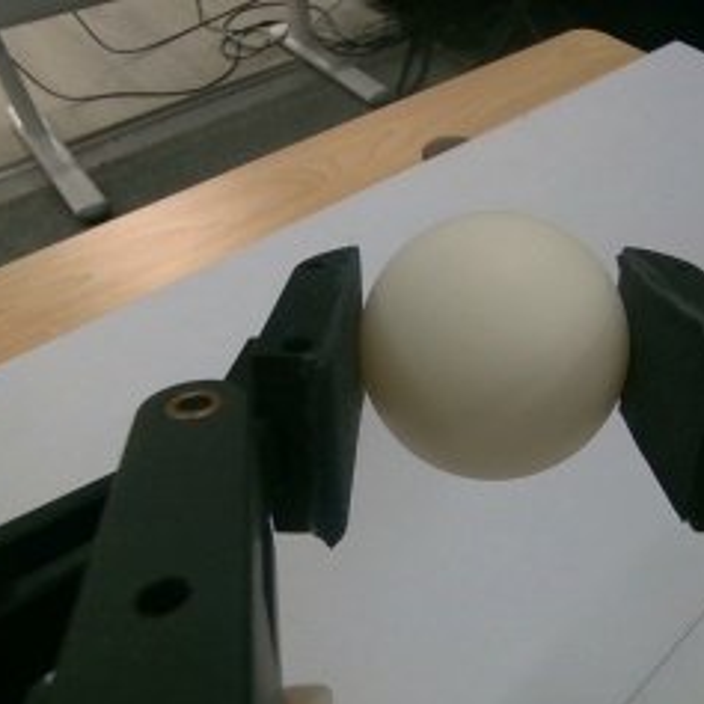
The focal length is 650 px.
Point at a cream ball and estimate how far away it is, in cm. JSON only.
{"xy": [494, 346], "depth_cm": 9.6}
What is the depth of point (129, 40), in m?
1.983
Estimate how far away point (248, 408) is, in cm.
7.7
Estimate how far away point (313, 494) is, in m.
0.085
